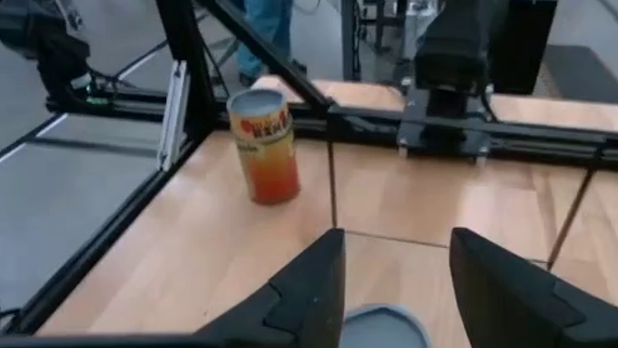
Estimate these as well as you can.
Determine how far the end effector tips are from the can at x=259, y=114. 34.0 cm.
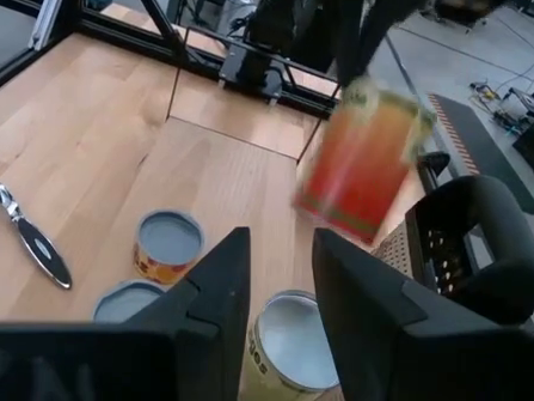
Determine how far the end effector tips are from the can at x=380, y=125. 16.6 cm.
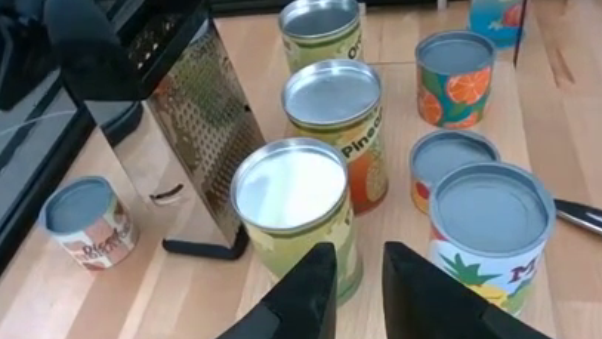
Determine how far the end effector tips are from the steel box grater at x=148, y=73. 23.3 cm.
